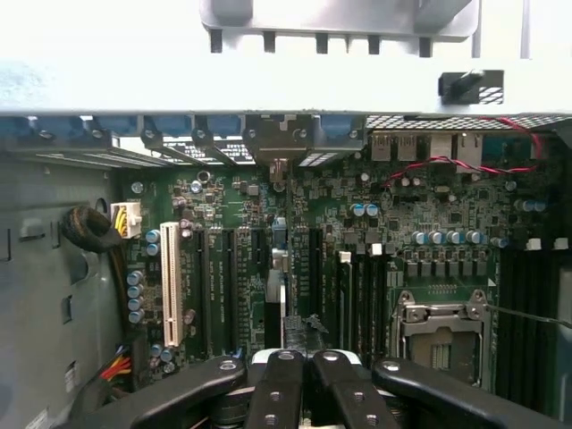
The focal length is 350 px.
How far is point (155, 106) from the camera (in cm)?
10.0
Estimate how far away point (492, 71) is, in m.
0.103
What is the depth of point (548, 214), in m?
0.259
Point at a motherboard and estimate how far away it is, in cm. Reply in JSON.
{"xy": [378, 243], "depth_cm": 24.1}
